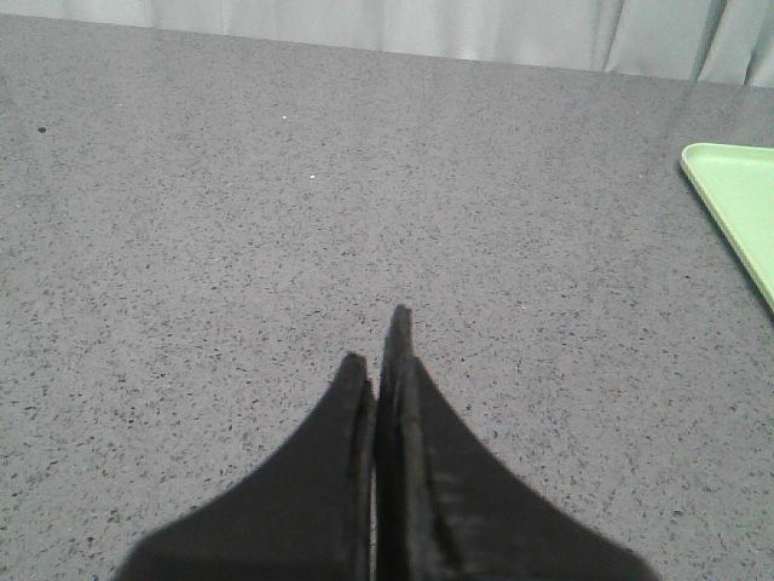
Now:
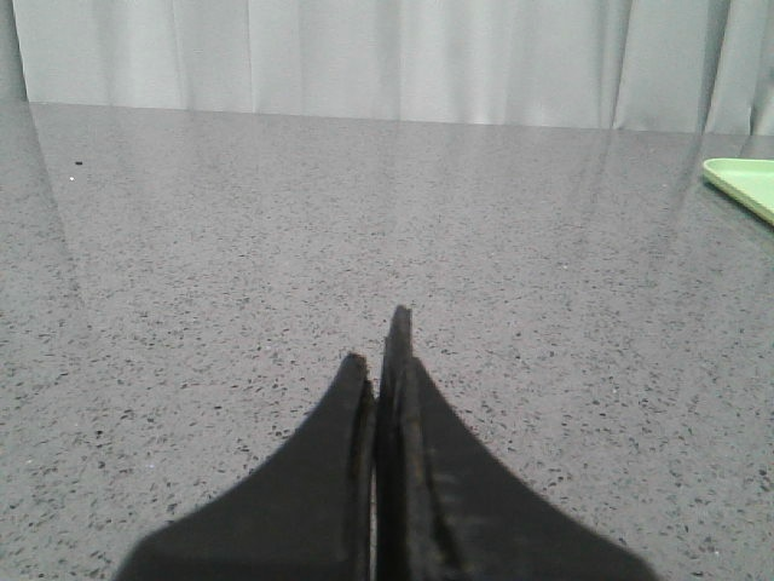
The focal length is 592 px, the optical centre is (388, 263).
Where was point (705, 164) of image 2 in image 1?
[684, 151]
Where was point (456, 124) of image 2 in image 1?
[442, 58]
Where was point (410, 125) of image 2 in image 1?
[393, 58]
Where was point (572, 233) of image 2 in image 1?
[535, 251]
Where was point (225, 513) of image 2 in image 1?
on the gripper
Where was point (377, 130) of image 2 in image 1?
[357, 67]
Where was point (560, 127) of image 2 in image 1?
[550, 66]
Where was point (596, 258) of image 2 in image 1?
[552, 292]
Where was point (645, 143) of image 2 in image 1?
[633, 98]
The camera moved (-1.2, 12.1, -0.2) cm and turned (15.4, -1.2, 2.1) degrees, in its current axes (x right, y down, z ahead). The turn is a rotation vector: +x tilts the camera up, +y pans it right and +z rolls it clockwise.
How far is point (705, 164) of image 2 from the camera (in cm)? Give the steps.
In image 1: (684, 151)
Lens distortion: small
Corrected for the turn = (684, 151) rotated by (-15.4, 1.2, -2.1) degrees = (693, 300)
Shift in y = 300 − 164 = 136 px
Pixels from centre = 300 − 263 = 37 px
Depth = (focal length × move down − pixels from centre × move ahead) / shift = (592 × 12.1 − 37 × (-0.2)) / 136 = (7163.2 − (-7.4)) / 136 = 7170.6 / 136 = 52.7 cm
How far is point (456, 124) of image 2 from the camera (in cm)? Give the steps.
In image 1: (442, 58)
Lens distortion: small
Corrected for the turn = (442, 58) rotated by (-15.4, 1.2, -2.1) degrees = (447, 223)
Shift in y = 223 − 124 = 99 px
Pixels from centre = 223 − 263 = -40 px
Depth = (focal length × move down − pixels from centre × move ahead) / shift = (592 × 12.1 − (-40) × (-0.2)) / 99 = (7163.2 − 8) / 99 = 7155.2 / 99 = 72.3 cm
